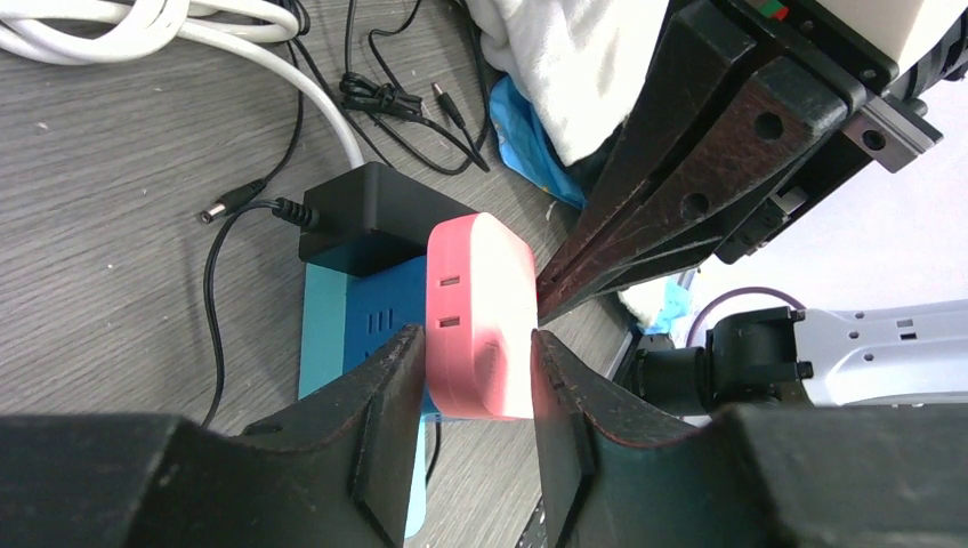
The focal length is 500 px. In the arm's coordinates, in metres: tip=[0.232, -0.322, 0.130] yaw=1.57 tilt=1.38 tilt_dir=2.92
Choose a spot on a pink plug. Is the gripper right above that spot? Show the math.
Pink plug: pixel (480, 314)
Going straight down, the gripper lands at: (475, 336)
Error right in the image ~ -0.004 m
Error up in the image ~ 0.005 m
Image right, in the arm's axes = (cos(yaw), sin(yaw)) = (cos(1.57), sin(1.57)) = (0.001, 1.000)
Image up, in the arm's axes = (-sin(yaw), cos(yaw)) = (-1.000, 0.001)
Move = error right * image right + error up * image up = -0.004 * (0.001, 1.000) + 0.005 * (-1.000, 0.001) = (-0.005, -0.004) m
New position = tip + move = (0.232, -0.322) + (-0.005, -0.004) = (0.227, -0.326) m
Length of the move = sqrt((-0.005)**2 + (-0.004)**2) = 0.006 m
Lined up (within 0.02 m)? 0.006 < 0.02, so yes
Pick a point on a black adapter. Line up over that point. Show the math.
Black adapter: pixel (365, 218)
Going straight down, the gripper lands at: (475, 336)
Error right in the image ~ -0.019 m
Error up in the image ~ 0.046 m
Image right, in the arm's axes = (cos(yaw), sin(yaw)) = (cos(1.57), sin(1.57)) = (0.001, 1.000)
Image up, in the arm's axes = (-sin(yaw), cos(yaw)) = (-1.000, 0.001)
Move = error right * image right + error up * image up = -0.019 * (0.001, 1.000) + 0.046 * (-1.000, 0.001) = (-0.046, -0.019) m
New position = tip + move = (0.232, -0.322) + (-0.046, -0.019) = (0.186, -0.341) m
Length of the move = sqrt((-0.046)**2 + (-0.019)**2) = 0.050 m
Lined up already (within 0.02 m)? 0.050 >= 0.02, so no
